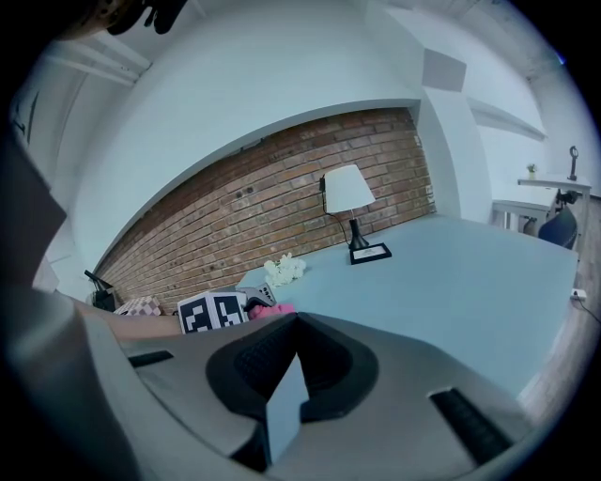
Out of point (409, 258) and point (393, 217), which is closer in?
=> Point (409, 258).
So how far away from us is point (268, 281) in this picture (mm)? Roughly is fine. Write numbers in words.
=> Five hundred forty-three millimetres.
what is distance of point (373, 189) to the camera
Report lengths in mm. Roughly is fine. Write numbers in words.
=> Six hundred eighty-four millimetres.
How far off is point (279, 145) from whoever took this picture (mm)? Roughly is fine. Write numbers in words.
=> Six hundred fifty-one millimetres.
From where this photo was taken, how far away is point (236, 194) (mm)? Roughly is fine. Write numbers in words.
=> Seven hundred twenty-eight millimetres.
